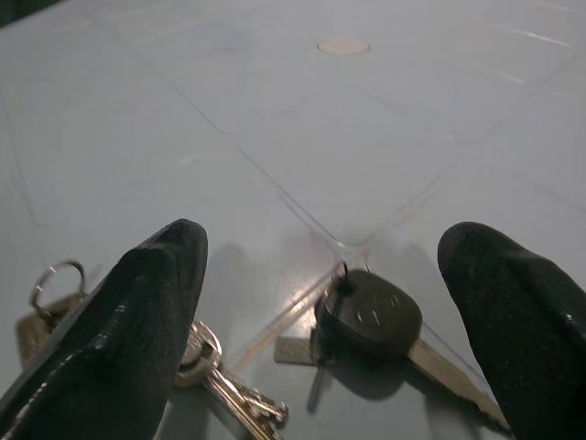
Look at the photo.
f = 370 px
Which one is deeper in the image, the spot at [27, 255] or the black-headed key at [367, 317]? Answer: spot at [27, 255]
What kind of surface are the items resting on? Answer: A smooth, pale grey surface
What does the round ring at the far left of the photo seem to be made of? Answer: It seems to be made of metal.
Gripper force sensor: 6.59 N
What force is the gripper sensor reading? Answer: The gripper force sensor reads 6.59 N.
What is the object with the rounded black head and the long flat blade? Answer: A key, likely for a car
